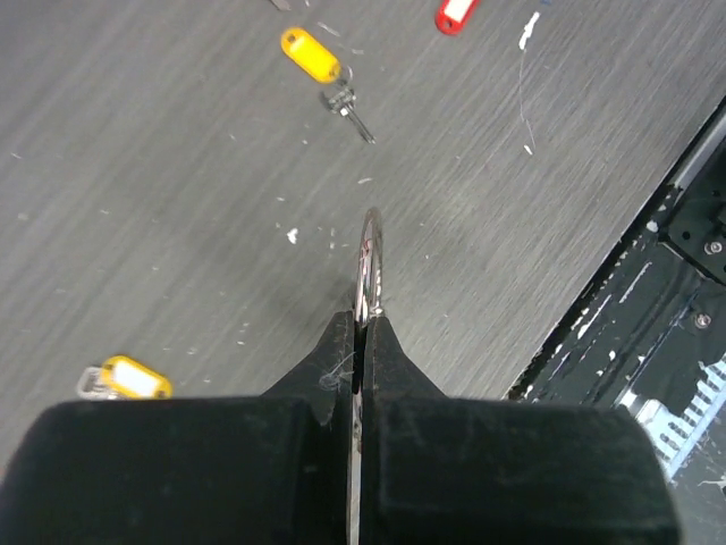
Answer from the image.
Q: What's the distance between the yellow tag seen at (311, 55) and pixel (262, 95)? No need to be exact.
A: 5 centimetres
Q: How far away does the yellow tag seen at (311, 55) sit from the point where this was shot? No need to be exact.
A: 32 centimetres
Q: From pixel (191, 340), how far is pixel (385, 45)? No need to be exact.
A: 25 centimetres
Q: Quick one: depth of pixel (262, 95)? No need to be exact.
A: 32 centimetres
